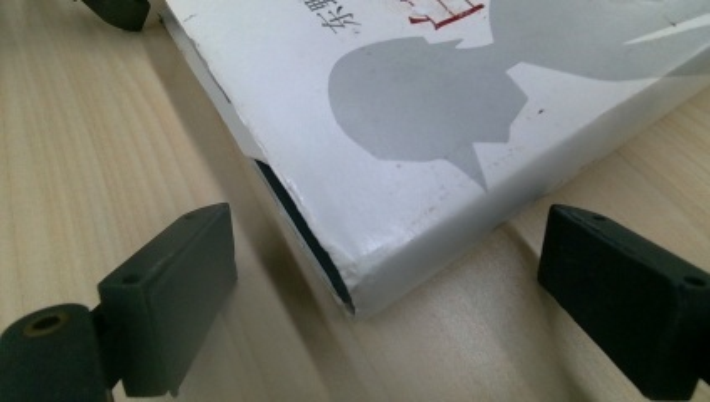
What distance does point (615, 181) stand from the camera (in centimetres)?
11.4

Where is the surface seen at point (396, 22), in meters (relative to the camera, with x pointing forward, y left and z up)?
(0.099, -0.012, 0.049)

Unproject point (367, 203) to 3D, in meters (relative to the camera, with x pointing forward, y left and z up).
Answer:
(0.074, -0.003, 0.000)

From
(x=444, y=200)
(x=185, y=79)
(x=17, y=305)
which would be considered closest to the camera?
(x=444, y=200)

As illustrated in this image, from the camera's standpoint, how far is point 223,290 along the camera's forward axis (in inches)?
3.44

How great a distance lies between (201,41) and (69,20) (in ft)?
0.34

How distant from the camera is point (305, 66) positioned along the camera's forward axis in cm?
9.2

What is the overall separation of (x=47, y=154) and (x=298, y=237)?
93 mm

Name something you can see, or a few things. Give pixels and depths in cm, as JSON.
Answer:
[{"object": "book", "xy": [401, 151], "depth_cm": 8.0}]

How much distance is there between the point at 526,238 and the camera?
0.10 metres

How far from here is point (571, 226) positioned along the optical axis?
7.8 centimetres

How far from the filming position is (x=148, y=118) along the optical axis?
12.8cm

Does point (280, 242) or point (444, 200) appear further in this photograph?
point (280, 242)

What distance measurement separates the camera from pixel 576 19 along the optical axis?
9.8 cm

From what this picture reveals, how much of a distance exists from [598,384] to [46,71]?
0.679ft

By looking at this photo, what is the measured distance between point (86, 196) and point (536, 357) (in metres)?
0.14

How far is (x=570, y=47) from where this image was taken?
0.09m

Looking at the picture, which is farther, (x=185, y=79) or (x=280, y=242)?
(x=185, y=79)
